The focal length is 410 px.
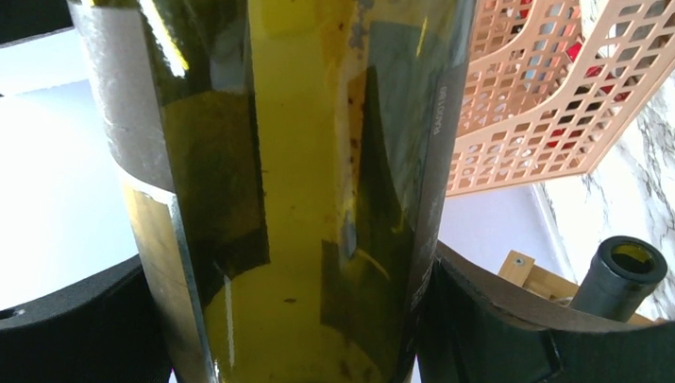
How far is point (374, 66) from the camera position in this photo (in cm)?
5.9

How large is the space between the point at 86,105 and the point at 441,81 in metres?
0.898

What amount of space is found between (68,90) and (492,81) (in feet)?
2.637

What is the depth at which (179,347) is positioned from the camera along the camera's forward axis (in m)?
0.087

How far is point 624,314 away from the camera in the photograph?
0.225 m

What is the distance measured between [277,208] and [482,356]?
0.176ft

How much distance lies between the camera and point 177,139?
2.38 inches

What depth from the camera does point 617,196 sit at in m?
0.450

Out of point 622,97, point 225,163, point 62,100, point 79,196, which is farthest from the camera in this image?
point 62,100

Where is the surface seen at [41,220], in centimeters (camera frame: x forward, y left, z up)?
(70.1, 53.0, -5.2)

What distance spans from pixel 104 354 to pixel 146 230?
0.030 m

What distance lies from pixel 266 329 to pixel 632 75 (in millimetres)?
397

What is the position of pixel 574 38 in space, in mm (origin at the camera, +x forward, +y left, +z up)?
(413, -236, 152)

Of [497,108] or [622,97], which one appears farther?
[497,108]

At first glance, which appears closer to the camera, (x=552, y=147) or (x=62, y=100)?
(x=552, y=147)

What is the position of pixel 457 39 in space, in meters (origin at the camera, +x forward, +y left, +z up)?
(0.065, -0.019, 0.024)

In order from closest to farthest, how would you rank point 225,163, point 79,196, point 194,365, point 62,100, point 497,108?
point 225,163 < point 194,365 < point 497,108 < point 79,196 < point 62,100

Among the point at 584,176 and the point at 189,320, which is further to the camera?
the point at 584,176

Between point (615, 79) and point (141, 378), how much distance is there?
1.332 feet

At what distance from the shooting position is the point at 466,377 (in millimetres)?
93

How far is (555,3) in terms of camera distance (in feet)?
1.226

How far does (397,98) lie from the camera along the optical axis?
6.3cm

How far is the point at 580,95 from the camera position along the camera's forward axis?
14.36 inches
